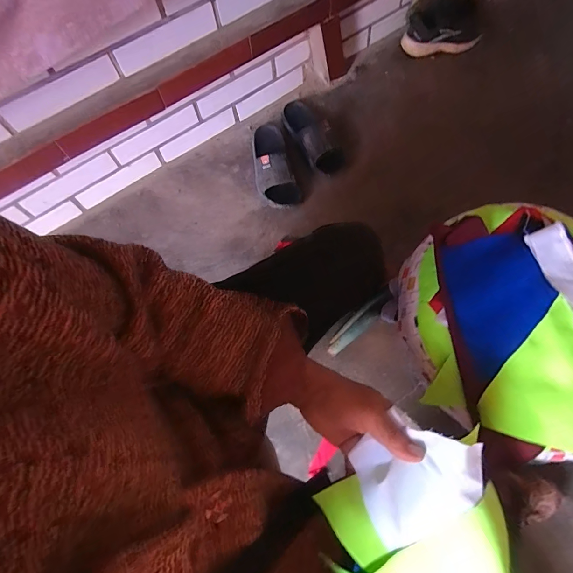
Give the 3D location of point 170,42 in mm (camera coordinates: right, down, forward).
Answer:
(-248, -520, 771)

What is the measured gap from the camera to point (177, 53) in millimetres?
786

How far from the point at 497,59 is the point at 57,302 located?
1.375 meters

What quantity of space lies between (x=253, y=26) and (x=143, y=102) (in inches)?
11.74

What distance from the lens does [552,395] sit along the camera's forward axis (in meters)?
0.360

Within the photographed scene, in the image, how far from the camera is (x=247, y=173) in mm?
1009

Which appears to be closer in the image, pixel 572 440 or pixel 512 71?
pixel 572 440

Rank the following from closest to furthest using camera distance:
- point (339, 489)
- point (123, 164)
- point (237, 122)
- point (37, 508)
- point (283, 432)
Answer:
point (37, 508) → point (339, 489) → point (283, 432) → point (123, 164) → point (237, 122)

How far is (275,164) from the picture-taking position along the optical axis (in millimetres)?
910

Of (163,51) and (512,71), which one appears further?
(512,71)

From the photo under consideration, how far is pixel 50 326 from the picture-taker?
0.646 ft

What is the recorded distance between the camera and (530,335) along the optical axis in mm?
378

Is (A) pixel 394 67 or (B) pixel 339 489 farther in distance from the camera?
(A) pixel 394 67

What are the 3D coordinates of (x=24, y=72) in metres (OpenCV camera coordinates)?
(-0.420, -0.343, 0.580)

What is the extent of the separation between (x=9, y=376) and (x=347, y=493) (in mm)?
293

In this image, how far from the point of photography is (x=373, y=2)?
101.3 cm

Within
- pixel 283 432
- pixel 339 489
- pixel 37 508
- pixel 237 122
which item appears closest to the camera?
pixel 37 508

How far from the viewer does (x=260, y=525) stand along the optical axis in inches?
12.46

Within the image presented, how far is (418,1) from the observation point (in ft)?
3.485

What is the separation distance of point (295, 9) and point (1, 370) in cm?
94.4

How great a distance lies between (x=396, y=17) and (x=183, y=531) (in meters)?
1.375

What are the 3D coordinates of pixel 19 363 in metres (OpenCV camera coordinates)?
(-0.144, 0.042, 0.196)

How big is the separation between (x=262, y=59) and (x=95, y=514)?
3.296ft
